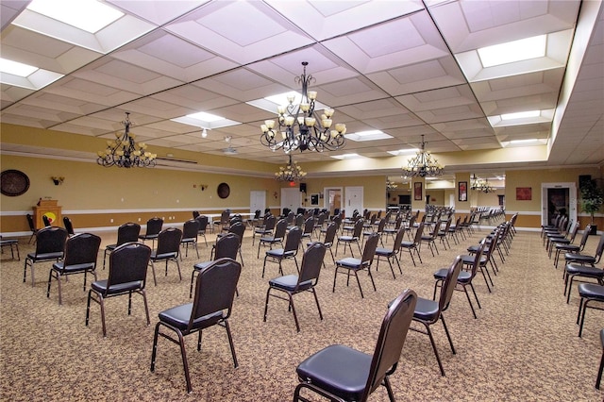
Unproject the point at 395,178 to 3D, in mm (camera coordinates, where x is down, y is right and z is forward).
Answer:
(-1756, 7436, 24859)

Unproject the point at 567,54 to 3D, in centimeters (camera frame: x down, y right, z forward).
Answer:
(-196, 355, 419)

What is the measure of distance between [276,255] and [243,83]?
2.99m

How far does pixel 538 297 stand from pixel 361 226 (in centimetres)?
366

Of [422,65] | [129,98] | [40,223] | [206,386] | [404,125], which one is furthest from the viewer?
[40,223]

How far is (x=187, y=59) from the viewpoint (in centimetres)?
451

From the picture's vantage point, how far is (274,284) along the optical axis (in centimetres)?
345

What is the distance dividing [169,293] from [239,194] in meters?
13.1

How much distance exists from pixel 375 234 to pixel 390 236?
25.1 feet

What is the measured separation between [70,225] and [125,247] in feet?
15.3

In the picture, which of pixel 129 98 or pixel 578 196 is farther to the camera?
pixel 578 196

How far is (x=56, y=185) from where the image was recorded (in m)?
10.9

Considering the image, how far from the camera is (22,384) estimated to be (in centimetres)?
229

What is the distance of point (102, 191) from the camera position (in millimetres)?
12070

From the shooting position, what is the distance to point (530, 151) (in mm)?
11430

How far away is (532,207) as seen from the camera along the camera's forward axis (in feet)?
44.7

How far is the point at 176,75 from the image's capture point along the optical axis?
5.11m

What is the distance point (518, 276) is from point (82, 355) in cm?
648

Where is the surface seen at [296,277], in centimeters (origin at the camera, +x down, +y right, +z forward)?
(88, -6, 358)

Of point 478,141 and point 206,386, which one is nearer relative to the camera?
point 206,386

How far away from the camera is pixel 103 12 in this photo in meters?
3.77

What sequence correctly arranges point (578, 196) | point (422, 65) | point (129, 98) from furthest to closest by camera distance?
point (578, 196) → point (129, 98) → point (422, 65)

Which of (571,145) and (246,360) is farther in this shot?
(571,145)
